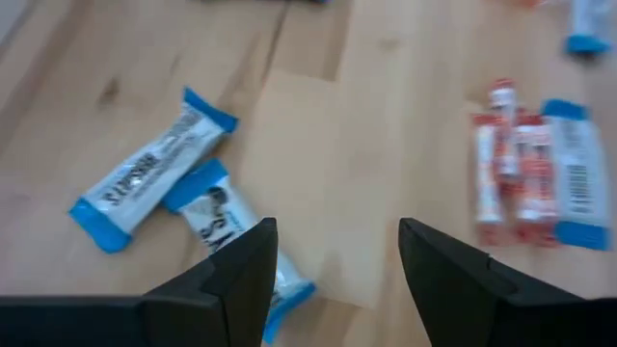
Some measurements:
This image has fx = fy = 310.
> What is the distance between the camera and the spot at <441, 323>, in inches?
approx. 3.1 in
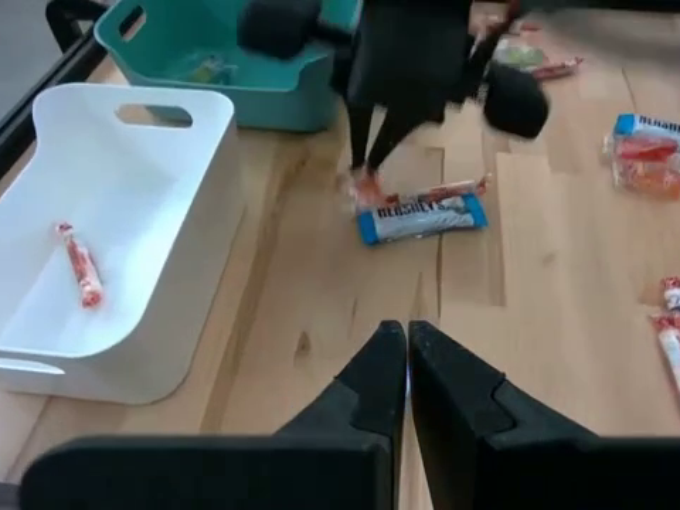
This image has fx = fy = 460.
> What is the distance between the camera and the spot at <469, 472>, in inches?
approx. 2.4 in
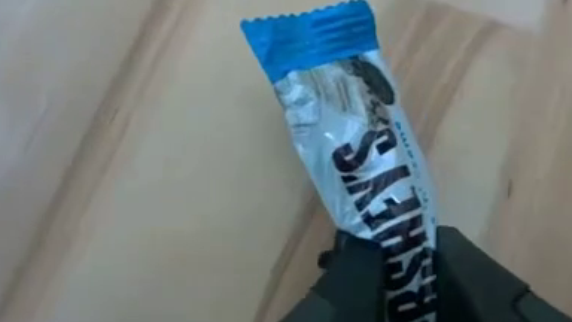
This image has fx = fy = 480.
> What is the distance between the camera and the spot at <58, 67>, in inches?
approx. 5.1 in
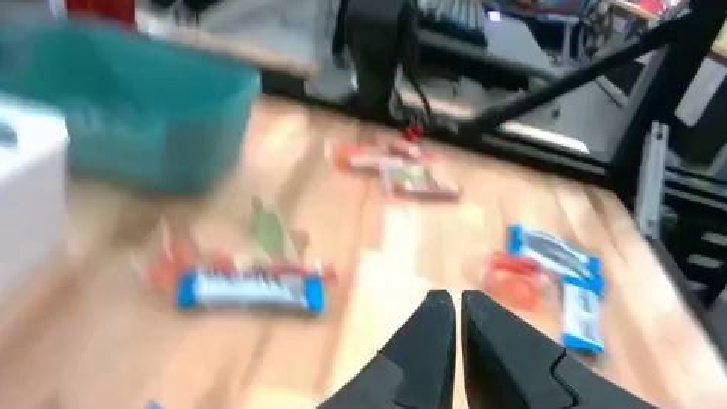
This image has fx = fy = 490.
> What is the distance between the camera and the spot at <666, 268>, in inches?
approx. 19.6 in
